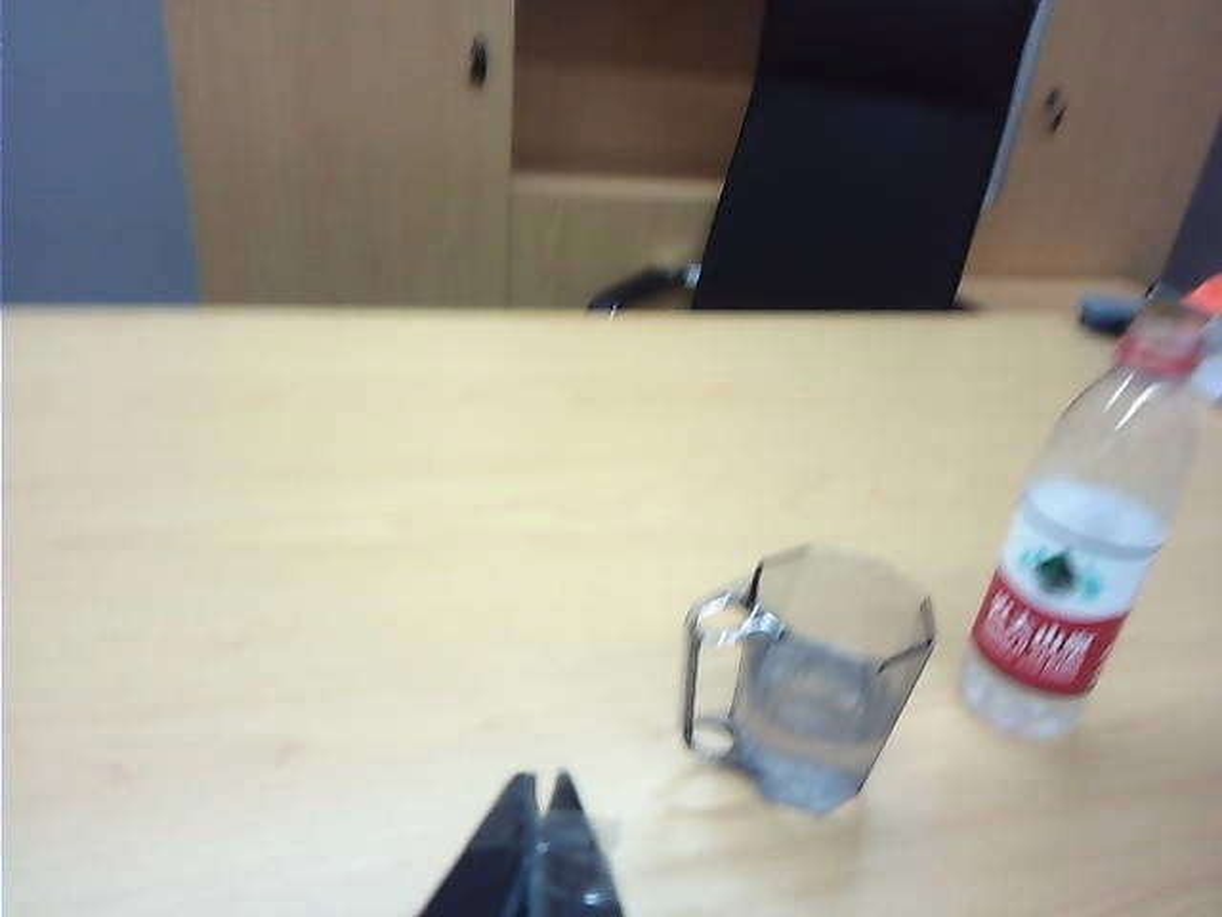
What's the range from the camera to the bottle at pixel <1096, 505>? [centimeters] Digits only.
39.8
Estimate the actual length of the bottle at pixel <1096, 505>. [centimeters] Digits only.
22.9
